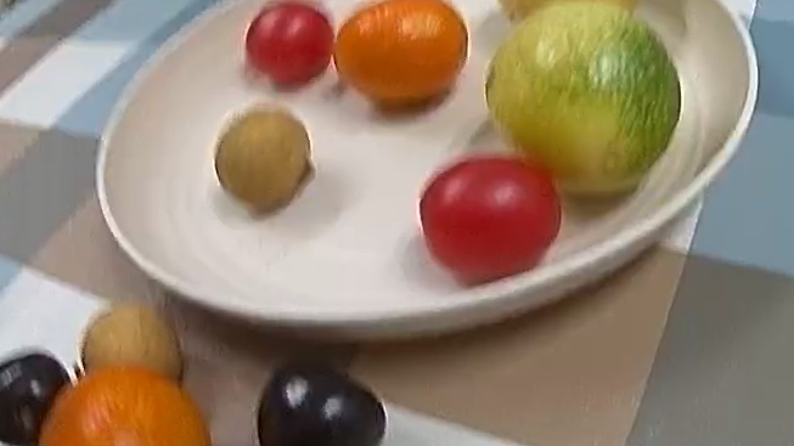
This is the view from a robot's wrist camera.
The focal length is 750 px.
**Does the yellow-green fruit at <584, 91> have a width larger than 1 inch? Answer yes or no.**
yes

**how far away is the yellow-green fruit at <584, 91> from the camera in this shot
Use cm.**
17.4 centimetres

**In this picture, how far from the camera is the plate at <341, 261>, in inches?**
7.9 inches

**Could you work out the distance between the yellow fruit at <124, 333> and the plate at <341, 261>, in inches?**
2.5 inches

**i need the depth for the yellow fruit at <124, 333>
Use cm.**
16.2 centimetres

